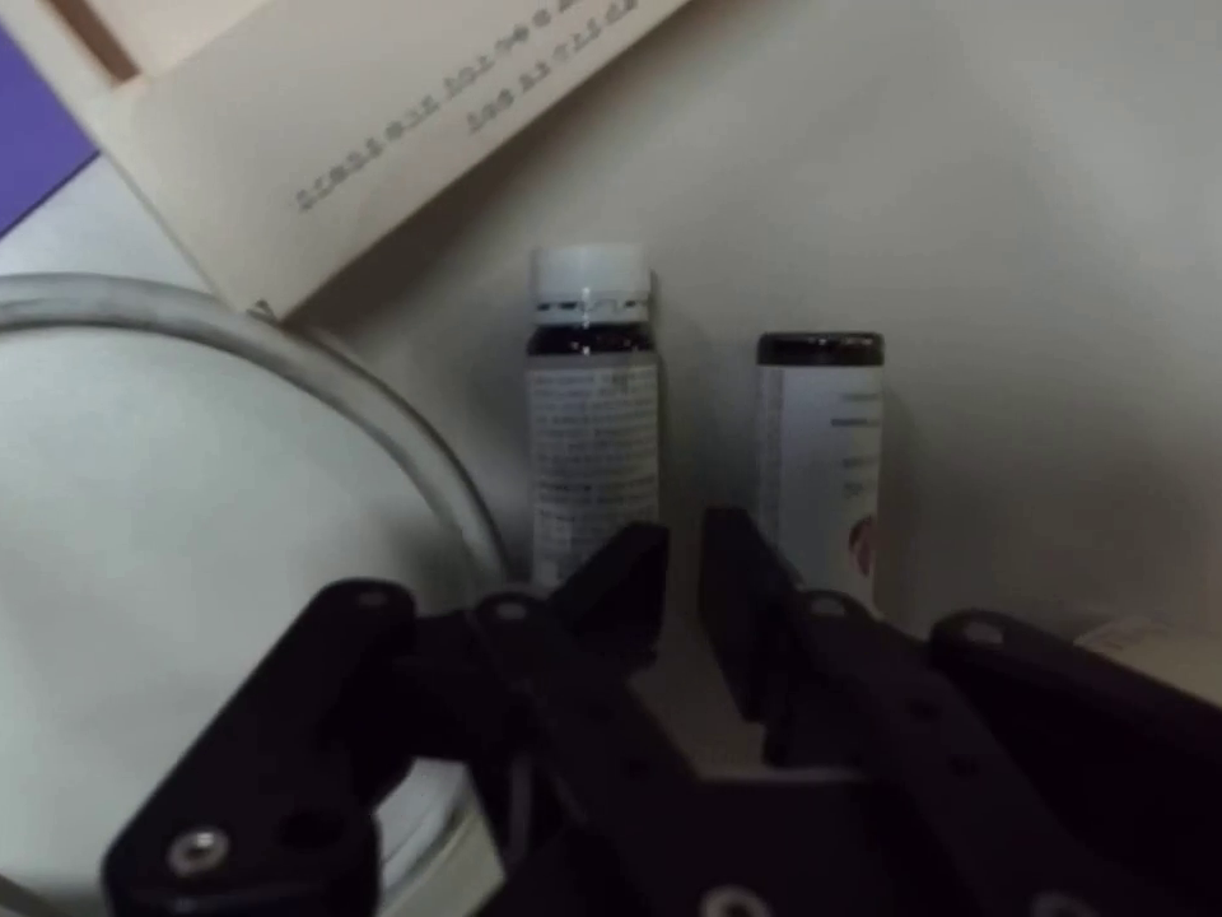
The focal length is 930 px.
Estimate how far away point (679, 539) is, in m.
0.20
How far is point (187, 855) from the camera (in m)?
0.08
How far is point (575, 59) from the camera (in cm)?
14.1
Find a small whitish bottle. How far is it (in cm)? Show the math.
Location: (589, 354)
Edges: (529, 417), (658, 414)
Apparent size = √((658 - 529)² + (417 - 414)²) = 129 px
True size ≈ 2.4 cm
Distance = focal length · true size / apparent size = 930 · 2.4 / 129 = 17.3 cm
